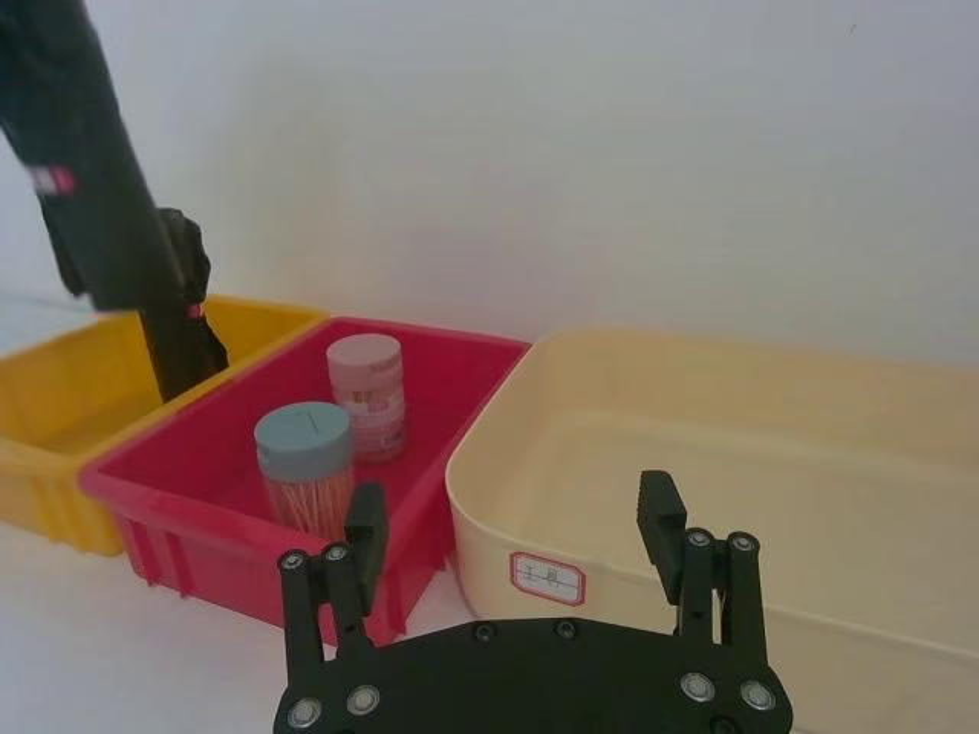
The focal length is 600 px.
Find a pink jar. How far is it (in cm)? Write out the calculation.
Location: (364, 367)
Edges: (361, 335), (375, 460)
Apparent size = sqrt((375 - 361)^2 + (460 - 335)^2) = 126 px
True size: about 8.7 cm
Depth = focal length * true size / apparent size = 600 * 8.7 / 126 = 41.4 cm
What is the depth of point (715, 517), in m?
0.377
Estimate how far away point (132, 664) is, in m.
0.284
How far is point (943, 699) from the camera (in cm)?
20.7
